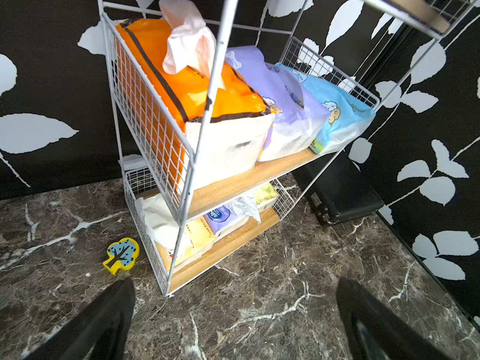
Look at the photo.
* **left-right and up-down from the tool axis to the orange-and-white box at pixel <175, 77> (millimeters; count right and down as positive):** -48, -80
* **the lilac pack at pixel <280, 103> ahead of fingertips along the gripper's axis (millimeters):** 161
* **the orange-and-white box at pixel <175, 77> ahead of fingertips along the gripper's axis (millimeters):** 101
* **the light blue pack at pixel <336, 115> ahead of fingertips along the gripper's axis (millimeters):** 209
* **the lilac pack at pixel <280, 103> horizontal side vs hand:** right
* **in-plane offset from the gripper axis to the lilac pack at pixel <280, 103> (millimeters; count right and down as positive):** 44, -54
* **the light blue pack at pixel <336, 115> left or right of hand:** right
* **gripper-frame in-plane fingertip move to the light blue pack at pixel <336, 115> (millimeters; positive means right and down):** 129, -33
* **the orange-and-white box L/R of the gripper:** left
